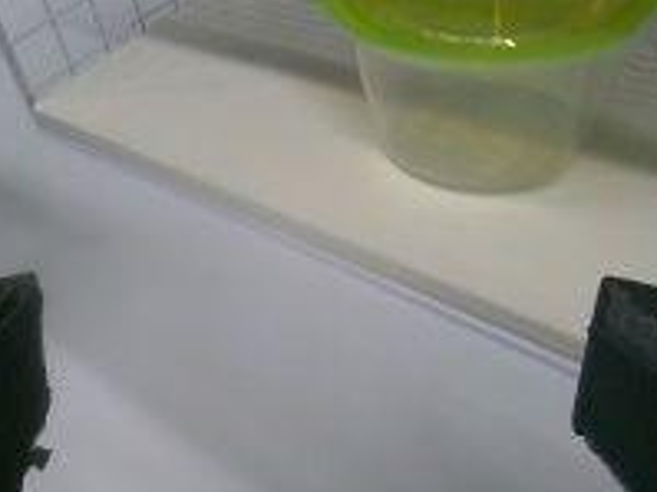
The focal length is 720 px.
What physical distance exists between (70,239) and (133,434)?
0.341 feet

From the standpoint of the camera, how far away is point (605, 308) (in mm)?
94

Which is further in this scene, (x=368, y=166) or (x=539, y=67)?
(x=368, y=166)

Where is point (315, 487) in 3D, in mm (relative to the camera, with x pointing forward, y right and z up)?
(196, -4, -67)

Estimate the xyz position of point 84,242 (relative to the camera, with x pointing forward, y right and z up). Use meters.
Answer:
(0.282, -0.099, 0.001)

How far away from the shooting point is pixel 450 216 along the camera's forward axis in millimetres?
252

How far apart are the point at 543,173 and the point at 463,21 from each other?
0.059 metres

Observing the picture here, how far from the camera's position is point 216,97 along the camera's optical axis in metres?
0.324

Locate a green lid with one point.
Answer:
[500,37]

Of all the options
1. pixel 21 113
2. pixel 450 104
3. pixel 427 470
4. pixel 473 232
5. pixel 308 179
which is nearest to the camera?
pixel 427 470

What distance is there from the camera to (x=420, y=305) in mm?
240

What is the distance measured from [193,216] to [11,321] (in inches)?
8.27

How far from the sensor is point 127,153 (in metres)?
0.305

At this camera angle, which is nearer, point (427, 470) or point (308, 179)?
point (427, 470)

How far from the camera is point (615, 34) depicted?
0.673 feet

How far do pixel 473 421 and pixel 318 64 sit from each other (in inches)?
7.39

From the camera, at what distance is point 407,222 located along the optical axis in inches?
9.93

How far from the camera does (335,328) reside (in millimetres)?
238
